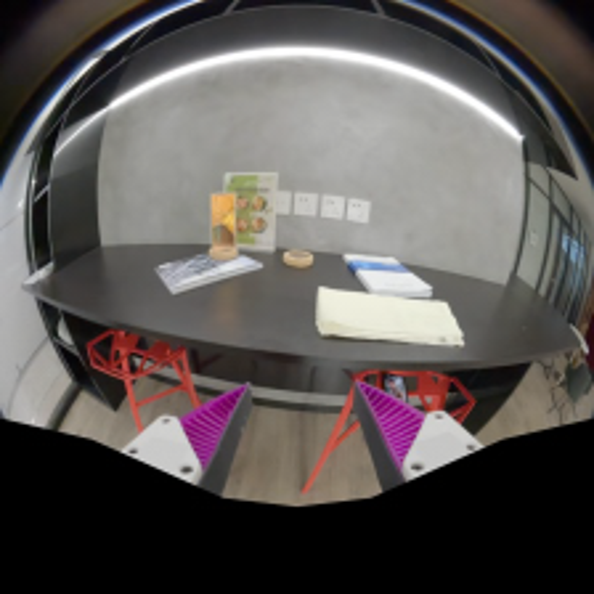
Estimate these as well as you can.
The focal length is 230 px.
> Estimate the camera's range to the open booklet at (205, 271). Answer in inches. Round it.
26 in
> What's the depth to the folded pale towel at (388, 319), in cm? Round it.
49 cm
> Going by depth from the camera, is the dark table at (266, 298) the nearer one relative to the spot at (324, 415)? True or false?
true
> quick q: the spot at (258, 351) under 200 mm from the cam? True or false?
false
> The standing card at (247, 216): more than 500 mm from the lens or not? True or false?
true
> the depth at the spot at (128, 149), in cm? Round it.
74 cm
